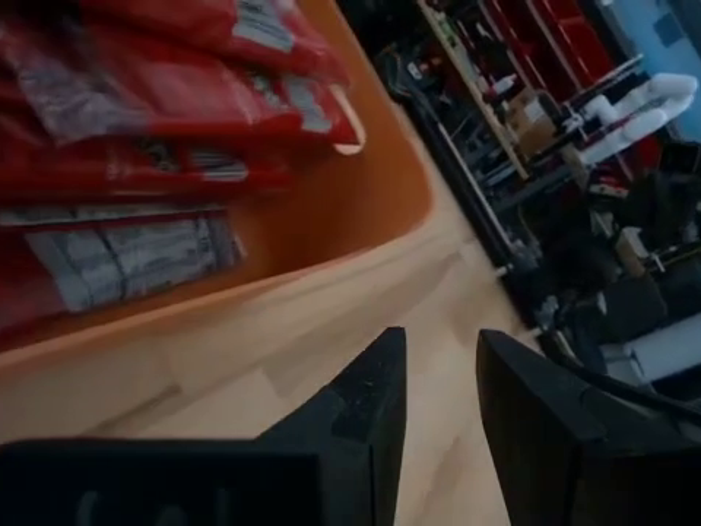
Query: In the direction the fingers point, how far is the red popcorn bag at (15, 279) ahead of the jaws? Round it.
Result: 2 in from the fingertips.
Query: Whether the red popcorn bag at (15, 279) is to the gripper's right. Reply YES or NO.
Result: NO
